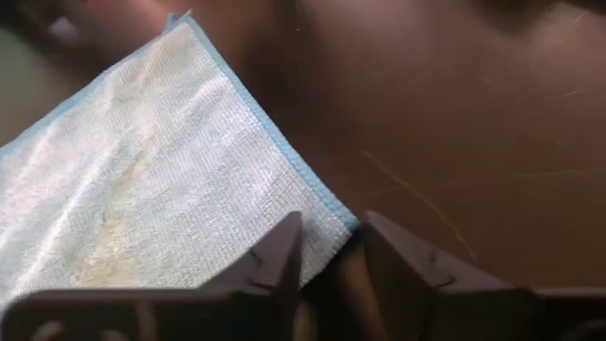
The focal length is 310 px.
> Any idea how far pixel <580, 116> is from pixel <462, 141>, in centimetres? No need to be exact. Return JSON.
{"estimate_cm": 4}
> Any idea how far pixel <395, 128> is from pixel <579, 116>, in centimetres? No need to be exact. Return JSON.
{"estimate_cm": 6}
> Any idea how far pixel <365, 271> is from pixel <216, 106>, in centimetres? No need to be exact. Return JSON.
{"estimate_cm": 11}
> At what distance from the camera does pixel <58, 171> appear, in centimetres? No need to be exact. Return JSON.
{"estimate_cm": 18}
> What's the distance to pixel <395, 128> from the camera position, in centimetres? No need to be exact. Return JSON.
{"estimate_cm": 13}
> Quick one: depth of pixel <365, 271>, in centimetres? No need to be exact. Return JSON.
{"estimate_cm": 11}
